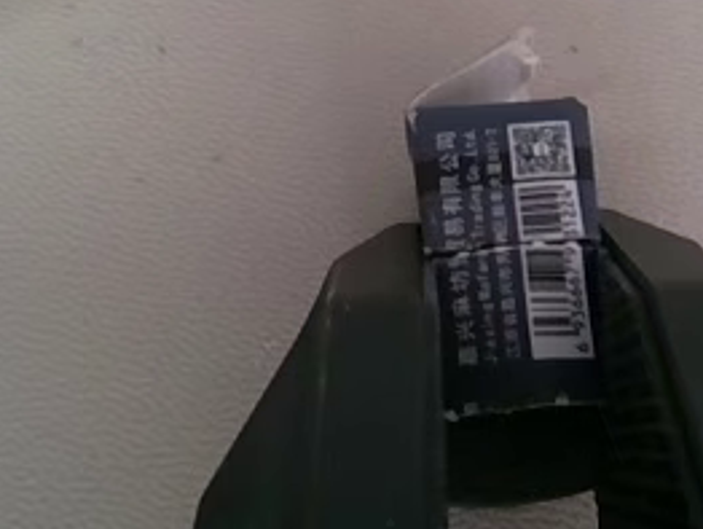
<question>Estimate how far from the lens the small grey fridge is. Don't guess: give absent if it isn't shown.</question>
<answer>absent</answer>
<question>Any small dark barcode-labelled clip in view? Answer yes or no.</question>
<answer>Yes.</answer>
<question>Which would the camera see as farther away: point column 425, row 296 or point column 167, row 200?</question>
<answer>Point column 167, row 200.</answer>
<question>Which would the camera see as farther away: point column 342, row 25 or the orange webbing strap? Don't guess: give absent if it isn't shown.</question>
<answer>absent</answer>
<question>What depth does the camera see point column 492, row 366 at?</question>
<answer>About 3.3 inches.</answer>
